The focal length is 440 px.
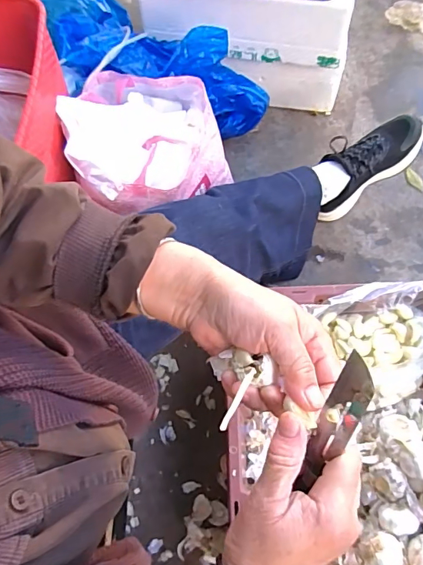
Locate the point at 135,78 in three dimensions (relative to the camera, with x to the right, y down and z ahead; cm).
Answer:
(-13.0, -35.5, 80.6)

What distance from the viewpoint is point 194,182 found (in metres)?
0.764

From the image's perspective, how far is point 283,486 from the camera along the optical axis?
250 millimetres

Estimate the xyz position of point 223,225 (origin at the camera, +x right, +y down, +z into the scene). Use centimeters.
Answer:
(1.8, -7.2, 58.2)

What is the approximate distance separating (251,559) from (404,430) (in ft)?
1.456

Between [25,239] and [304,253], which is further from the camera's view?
[304,253]

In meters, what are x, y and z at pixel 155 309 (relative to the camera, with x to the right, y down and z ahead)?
(-0.039, 0.021, 0.319)

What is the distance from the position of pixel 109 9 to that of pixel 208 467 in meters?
1.018

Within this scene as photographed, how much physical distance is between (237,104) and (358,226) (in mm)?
343

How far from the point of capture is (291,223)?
73.5 centimetres

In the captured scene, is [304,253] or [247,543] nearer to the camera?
[247,543]

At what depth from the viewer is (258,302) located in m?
0.284

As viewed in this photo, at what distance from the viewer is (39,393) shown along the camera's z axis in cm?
31.3

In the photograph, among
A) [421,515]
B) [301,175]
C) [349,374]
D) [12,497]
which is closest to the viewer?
[349,374]

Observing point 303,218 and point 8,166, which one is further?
point 303,218

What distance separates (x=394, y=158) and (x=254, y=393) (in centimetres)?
66.7

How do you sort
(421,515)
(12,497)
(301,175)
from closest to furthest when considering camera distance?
(12,497), (421,515), (301,175)

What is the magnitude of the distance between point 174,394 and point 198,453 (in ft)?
0.363

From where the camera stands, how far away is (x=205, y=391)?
77.8 centimetres

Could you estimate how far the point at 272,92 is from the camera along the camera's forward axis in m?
0.985

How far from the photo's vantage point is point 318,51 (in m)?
0.856

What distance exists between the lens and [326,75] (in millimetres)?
914
